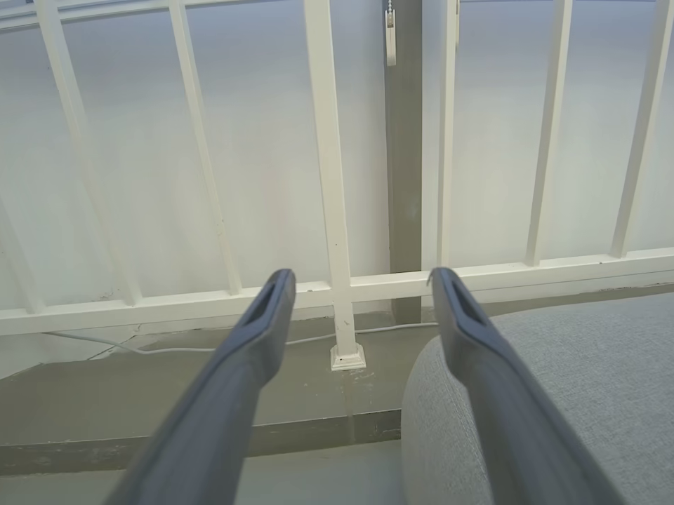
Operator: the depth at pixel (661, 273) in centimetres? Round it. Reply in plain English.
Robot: Pixel (661, 273) sits about 77 centimeters away.
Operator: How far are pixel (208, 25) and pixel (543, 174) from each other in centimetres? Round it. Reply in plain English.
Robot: The distance is about 73 centimeters.
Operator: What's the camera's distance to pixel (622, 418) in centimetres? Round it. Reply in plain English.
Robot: The depth is 23 centimeters.
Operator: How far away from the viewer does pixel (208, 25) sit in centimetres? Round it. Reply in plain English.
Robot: Roughly 72 centimeters from the viewpoint.
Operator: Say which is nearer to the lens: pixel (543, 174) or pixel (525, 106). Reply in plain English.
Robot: It's pixel (543, 174).
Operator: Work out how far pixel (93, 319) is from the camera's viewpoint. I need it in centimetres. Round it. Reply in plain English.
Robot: Estimated at 66 centimeters.
